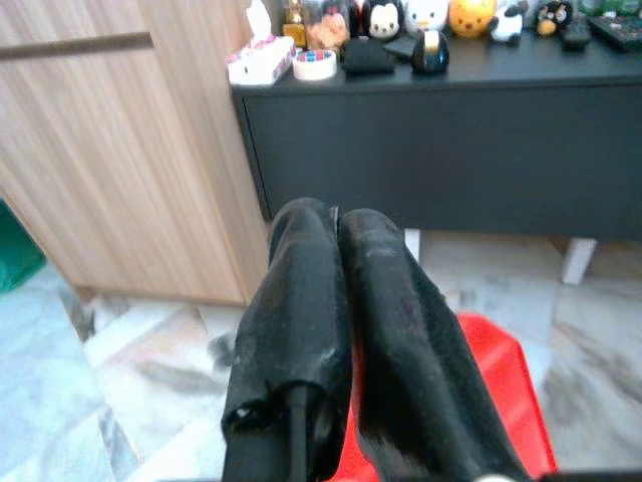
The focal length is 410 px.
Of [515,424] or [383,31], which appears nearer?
[515,424]

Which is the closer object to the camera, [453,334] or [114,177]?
[453,334]

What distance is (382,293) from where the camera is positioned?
63 mm

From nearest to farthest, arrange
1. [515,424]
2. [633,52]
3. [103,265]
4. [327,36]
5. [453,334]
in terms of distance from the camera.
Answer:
[453,334], [515,424], [633,52], [327,36], [103,265]

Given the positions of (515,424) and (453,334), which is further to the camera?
(515,424)

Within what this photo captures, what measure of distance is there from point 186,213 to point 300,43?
511 millimetres

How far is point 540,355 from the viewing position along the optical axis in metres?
0.903

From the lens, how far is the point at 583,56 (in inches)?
29.48

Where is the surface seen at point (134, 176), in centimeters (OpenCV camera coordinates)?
(-37.2, -12.2, 83.1)

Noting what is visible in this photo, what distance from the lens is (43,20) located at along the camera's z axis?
66.2 cm

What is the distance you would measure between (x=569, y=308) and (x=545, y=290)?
0.071 metres

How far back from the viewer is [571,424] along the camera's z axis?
0.788 meters

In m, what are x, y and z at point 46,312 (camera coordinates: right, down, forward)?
(-0.806, 0.230, 1.213)

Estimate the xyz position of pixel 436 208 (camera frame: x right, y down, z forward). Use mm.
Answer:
(266, -61, 896)

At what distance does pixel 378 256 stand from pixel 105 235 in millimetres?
1044

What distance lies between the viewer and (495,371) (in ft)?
1.321

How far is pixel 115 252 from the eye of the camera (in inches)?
39.71

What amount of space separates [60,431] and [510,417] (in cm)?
96.0

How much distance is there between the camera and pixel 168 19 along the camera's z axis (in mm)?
654

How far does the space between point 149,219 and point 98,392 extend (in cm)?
44.1

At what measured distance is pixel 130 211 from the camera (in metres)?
0.900

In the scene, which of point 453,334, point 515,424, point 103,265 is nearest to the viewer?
point 453,334

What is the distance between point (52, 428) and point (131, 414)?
0.585ft
